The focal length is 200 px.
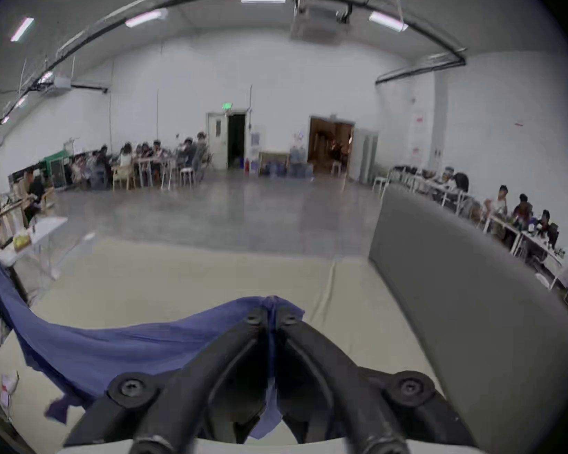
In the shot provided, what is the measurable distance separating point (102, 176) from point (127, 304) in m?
5.71

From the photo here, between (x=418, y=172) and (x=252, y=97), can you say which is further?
(x=252, y=97)

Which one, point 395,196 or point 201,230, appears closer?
point 395,196

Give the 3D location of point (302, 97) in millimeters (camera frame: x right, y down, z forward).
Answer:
(704, -4338, 5692)

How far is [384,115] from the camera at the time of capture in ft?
19.75

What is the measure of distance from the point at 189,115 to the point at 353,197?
19.483 feet

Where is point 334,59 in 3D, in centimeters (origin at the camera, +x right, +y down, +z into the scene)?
(188.6, -576.2, 506.1)

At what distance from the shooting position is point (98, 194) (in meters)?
3.72

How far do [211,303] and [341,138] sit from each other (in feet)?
25.09

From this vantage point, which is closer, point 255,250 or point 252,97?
point 255,250

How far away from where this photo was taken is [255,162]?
6.45m

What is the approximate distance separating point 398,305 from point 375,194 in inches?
196.42

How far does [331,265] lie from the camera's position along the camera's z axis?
3.767 feet

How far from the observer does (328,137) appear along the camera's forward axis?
22.838 ft

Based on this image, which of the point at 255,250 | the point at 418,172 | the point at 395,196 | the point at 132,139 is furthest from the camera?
the point at 132,139

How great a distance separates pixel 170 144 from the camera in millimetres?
5909

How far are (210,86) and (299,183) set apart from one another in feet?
15.00

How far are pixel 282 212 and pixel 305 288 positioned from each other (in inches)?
101.51

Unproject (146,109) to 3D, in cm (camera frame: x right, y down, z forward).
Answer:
(-500.1, -433.8, 517.1)

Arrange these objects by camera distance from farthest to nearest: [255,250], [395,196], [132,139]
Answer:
[132,139], [255,250], [395,196]

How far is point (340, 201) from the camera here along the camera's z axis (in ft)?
14.41

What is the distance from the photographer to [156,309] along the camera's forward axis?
0.71m

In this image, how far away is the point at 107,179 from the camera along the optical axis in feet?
13.07
